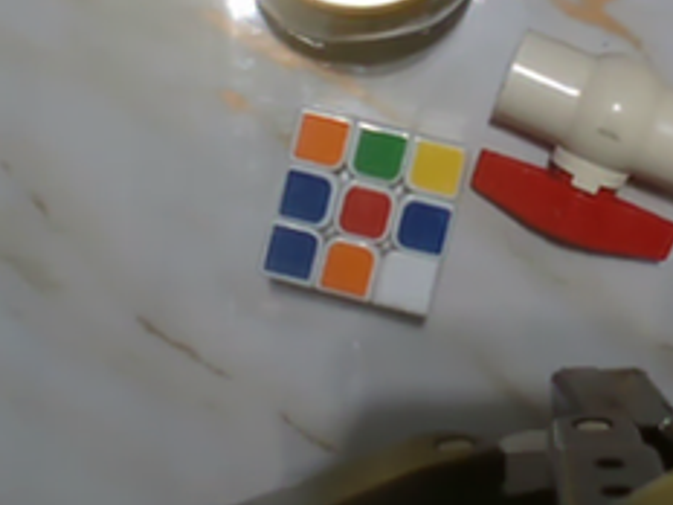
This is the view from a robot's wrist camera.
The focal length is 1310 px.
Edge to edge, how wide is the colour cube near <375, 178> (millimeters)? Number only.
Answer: 53
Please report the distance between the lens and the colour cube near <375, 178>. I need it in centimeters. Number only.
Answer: 40.7
